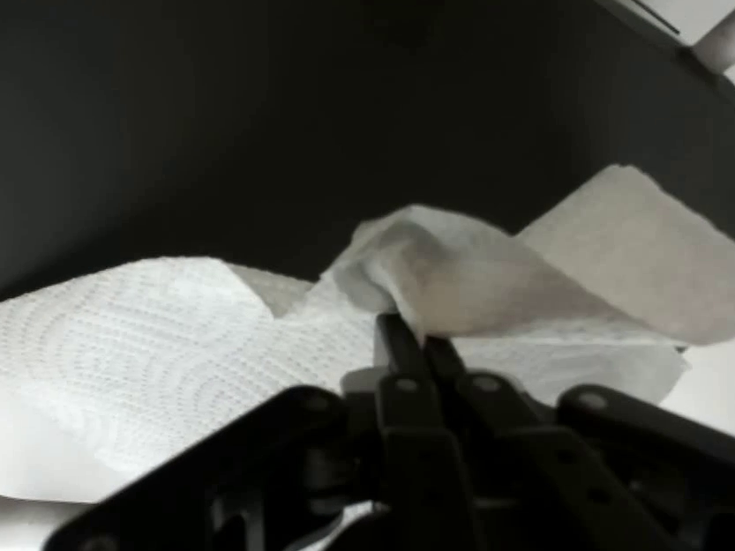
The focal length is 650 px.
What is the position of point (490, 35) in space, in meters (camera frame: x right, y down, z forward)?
(0.033, -0.065, 0.180)

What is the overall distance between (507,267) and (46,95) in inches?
5.43

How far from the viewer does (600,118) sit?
195 mm

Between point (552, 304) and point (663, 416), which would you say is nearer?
point (663, 416)

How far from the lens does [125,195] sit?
198 millimetres

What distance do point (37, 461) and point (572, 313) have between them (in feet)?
1.661

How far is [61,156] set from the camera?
0.190 m

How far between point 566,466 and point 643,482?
30 mm

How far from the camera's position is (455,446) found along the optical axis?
0.102 m

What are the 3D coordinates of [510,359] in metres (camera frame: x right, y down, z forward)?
(0.036, 0.021, 0.170)

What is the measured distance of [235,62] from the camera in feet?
0.588

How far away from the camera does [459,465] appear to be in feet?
0.320

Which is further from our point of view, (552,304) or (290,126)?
(290,126)

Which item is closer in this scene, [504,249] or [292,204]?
[504,249]

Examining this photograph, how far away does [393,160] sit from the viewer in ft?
0.648

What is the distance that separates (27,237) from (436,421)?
0.158 meters

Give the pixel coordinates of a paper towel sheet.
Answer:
(271,343)

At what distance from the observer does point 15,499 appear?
56.6cm
